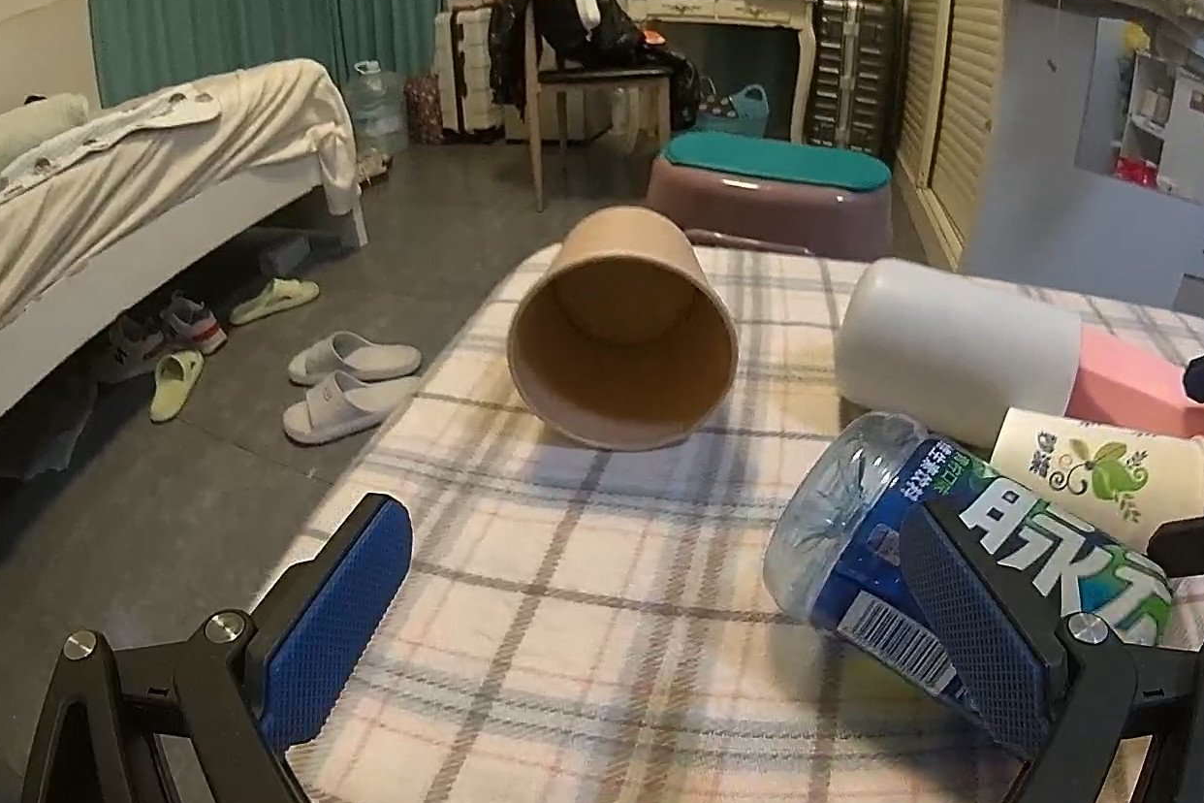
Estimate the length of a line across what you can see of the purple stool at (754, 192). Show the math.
True span ≈ 31.6 cm
Endpoints: (650, 182), (890, 207)
Apparent span = √((890 − 650)² + (207 − 182)²) = 241 px
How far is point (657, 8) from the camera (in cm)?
210.6
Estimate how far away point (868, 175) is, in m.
0.74
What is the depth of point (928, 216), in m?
1.67
